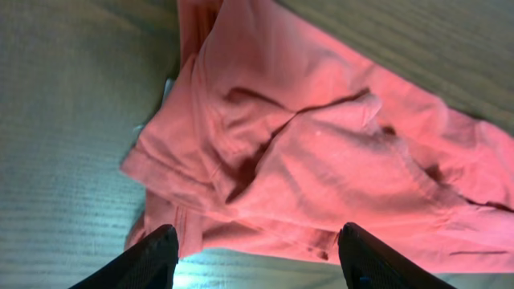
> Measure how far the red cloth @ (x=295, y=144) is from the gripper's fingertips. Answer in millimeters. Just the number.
112
